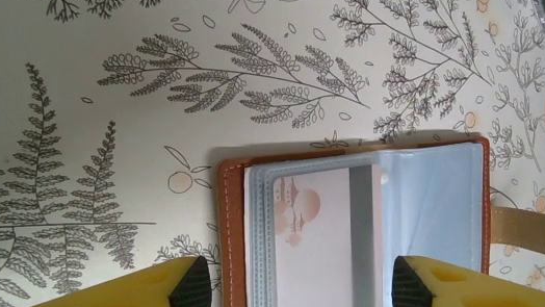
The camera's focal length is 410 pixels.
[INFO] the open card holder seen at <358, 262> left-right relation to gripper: right
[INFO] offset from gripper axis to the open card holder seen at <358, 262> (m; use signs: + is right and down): [0.03, 0.05]
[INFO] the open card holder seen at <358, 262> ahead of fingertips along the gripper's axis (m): 0.06
